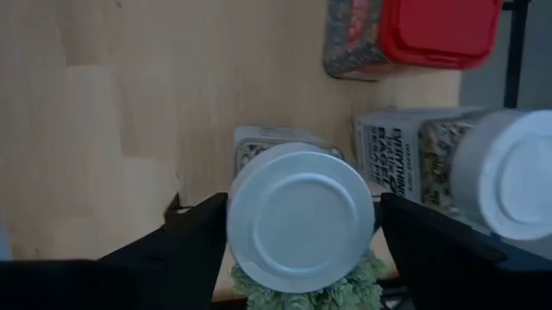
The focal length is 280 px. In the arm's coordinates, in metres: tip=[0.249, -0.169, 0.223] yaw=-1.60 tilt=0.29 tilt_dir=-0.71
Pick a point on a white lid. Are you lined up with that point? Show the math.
White lid: pixel (299, 222)
Spot straight below the gripper: (304, 203)
Offset right in the picture ≈ -0.008 m
Offset up in the picture ≈ 0.002 m
Picture right, in the arm's axes = (cos(yaw), sin(yaw)) = (cos(-1.60), sin(-1.60)) = (-0.029, -1.000)
Picture up, in the arm's axes = (-sin(yaw), cos(yaw)) = (1.000, -0.029)
Move = offset right × picture right + offset up × picture up = -0.008 × (-0.029, -1.000) + 0.002 × (1.000, -0.029) = (0.002, 0.008) m
Goal = tip + move = (0.249, -0.169) + (0.002, 0.008) = (0.251, -0.161) m
Length of the move = √(0.002² + 0.008²) = 0.008 m
Lined up (within 0.02 m)? 0.008 < 0.02, so yes
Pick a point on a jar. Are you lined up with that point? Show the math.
Jar: pixel (461, 158)
Spot straight below the gripper: (304, 203)
Offset right in the picture ≈ 0.050 m
Offset up in the picture ≈ 0.019 m
Picture right, in the arm's axes = (cos(yaw), sin(yaw)) = (cos(-1.60), sin(-1.60)) = (-0.029, -1.000)
Picture up, in the arm's axes = (-sin(yaw), cos(yaw)) = (1.000, -0.029)
Move = offset right × picture right + offset up × picture up = 0.050 × (-0.029, -1.000) + 0.019 × (1.000, -0.029) = (0.018, -0.051) m
Goal = tip + move = (0.249, -0.169) + (0.018, -0.051) = (0.267, -0.220) m
Length of the move = √(0.018² + (-0.051)²) = 0.054 m
Lined up (within 0.02 m)? 0.054 ≥ 0.02, so no
